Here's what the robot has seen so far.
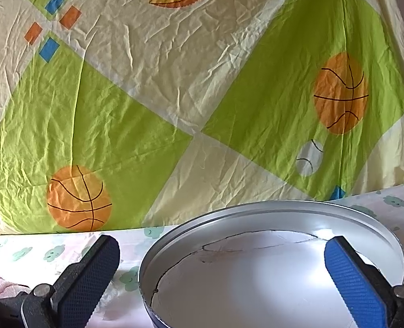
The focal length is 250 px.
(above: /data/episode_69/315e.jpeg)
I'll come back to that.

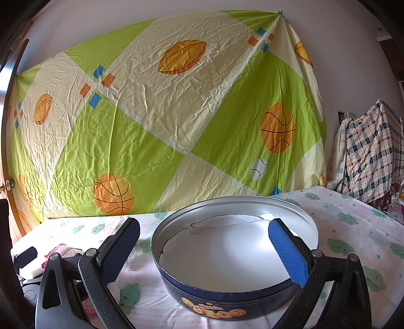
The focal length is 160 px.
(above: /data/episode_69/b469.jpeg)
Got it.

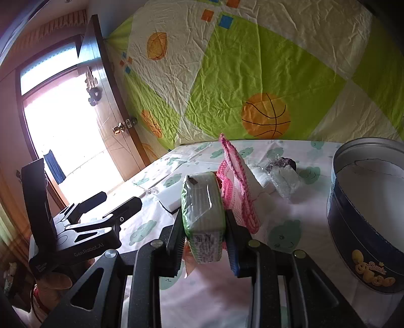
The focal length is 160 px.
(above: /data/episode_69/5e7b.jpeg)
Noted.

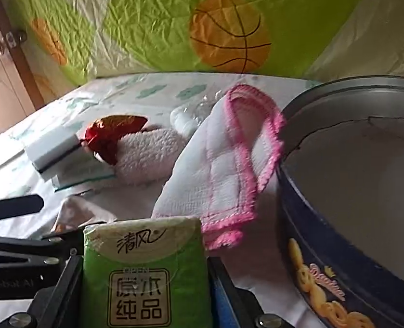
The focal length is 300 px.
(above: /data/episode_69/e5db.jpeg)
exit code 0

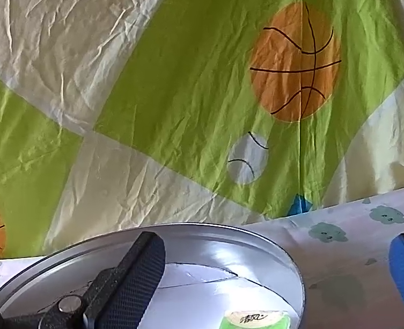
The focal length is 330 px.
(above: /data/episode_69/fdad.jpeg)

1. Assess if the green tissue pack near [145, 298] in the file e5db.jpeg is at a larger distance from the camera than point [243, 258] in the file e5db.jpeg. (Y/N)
N
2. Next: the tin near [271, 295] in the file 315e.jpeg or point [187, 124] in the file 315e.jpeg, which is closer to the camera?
the tin near [271, 295] in the file 315e.jpeg
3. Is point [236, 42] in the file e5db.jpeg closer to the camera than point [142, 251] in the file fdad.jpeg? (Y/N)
N
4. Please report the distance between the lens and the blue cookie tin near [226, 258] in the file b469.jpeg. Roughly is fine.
about 24 centimetres
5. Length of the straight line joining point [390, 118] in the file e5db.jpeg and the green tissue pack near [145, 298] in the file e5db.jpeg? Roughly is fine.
about 32 centimetres
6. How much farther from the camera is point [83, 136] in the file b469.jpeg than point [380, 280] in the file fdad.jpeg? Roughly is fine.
9 centimetres
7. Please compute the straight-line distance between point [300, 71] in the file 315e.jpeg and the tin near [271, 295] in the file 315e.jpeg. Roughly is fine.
about 39 centimetres
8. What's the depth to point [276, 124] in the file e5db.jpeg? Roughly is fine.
about 19 centimetres
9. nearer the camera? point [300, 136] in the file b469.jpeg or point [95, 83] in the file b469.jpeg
point [95, 83] in the file b469.jpeg
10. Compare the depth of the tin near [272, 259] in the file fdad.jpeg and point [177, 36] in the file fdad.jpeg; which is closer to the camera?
the tin near [272, 259] in the file fdad.jpeg
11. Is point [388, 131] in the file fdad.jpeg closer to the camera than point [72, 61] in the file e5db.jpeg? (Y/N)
Y
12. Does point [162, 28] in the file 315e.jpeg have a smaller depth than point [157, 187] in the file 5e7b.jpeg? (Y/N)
Y
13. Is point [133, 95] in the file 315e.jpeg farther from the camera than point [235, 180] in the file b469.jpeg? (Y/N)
N
